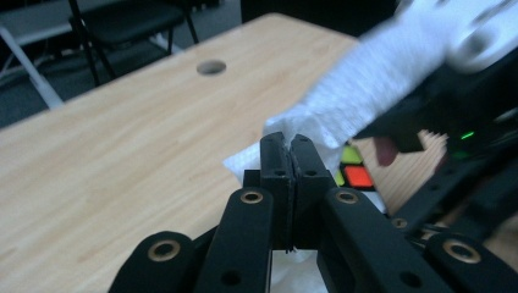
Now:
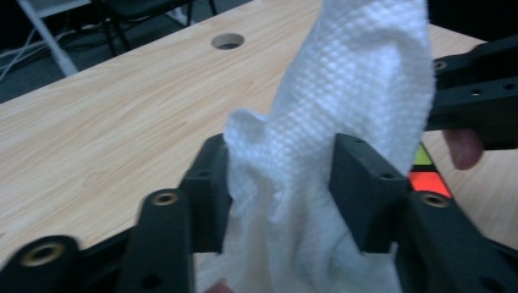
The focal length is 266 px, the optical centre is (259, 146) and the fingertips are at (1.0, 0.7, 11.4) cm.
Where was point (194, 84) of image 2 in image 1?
[184, 108]
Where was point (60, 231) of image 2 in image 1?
[68, 243]
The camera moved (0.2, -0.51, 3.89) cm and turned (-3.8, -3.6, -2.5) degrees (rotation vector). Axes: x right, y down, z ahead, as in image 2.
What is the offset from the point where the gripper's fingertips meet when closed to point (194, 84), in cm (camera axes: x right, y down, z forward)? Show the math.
In image 1: (184, 108)
Lens distortion: small
Without the rotation = (184, 108) rotated by (3.8, 3.6, 2.5) degrees = (203, 88)
Parallax in x = 203 - 194 = 9 px, too small to triangulate
Estimated depth ≈ 33.0 cm
Right of the camera = (x - centre x) · depth / focal length = (194 - 259) · 33.0 / 266 = -8.1 cm
Down from the camera = (y - centre y) · depth / focal length = (84 - 146) · 33.0 / 266 = -7.7 cm
Offset = (right, down, depth) - fingertips = (-8.1, -7.7, 33.0) - (1.0, 0.7, 11.4) = (-9.1, -8.4, 21.6) cm
Is that point where the fingertips would close? no
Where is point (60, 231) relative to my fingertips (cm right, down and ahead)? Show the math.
In image 1: (68, 243)
Lens distortion: small
Without the rotation = (68, 243) rotated by (3.8, 3.6, 2.5) degrees = (92, 212)
Parallax in x = 92 - 60 = 32 px
Pixels from centre = 92 - 259 = -167 px
Depth = (focal length · move right - pixels from centre · move ahead) / parallax = (266 · 0.2 - (-167) · 3.89) / 32 = (53.2 - (-649.63)) / 32 = 702.83 / 32 = 22.0 cm
Right of the camera ≈ -16.6 cm
Down from the camera ≈ 7.1 cm
Offset = (right, down, depth) - fingertips = (-16.6, 7.1, 22.0) - (1.0, 0.7, 11.4) = (-17.6, 6.4, 10.6) cm
Is that point where the fingertips would close? no
